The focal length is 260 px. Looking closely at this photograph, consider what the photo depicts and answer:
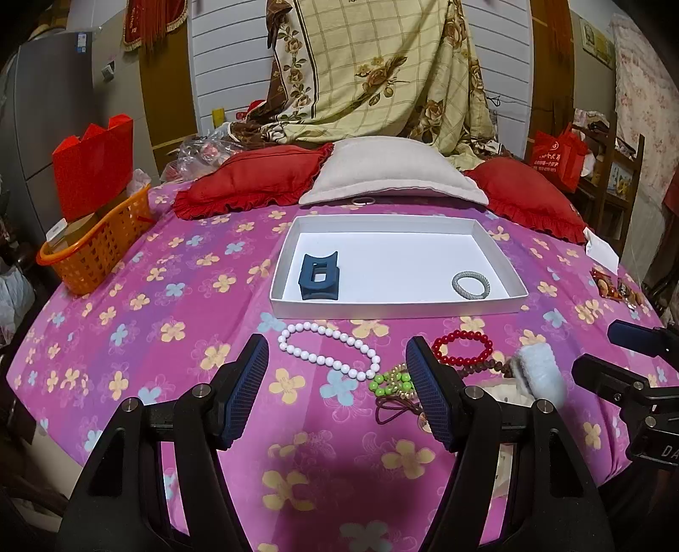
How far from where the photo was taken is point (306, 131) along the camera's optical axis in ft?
2.802

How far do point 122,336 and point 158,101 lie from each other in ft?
4.428

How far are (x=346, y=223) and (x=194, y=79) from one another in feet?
4.016

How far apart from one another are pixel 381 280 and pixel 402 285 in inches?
1.16

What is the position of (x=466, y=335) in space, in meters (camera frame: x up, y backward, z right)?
(-0.067, -0.274, 0.152)

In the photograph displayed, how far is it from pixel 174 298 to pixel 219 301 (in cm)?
8.4

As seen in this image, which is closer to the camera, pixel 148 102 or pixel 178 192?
pixel 178 192

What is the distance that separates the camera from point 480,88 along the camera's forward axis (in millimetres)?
771

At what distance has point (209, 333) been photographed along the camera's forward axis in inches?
11.60

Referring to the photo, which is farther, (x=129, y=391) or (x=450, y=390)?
(x=129, y=391)

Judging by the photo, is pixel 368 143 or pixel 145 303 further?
pixel 368 143

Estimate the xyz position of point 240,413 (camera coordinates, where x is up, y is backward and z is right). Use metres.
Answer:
(-0.046, -0.076, -0.032)

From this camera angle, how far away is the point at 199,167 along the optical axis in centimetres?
79.5

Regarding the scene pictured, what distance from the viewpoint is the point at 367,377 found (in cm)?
24.4

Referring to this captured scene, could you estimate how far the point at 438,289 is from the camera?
0.339 metres

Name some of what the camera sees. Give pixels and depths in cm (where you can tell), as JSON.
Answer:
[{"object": "beige pillow", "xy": [391, 174], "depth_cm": 51.9}, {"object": "orange basket", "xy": [93, 251]}, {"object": "grey hair band", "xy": [471, 287]}, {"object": "white bead bracelet", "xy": [327, 350]}, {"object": "white tray", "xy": [399, 310], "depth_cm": 29.3}]

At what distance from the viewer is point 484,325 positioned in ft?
0.948

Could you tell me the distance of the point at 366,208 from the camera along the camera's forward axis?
0.536 m
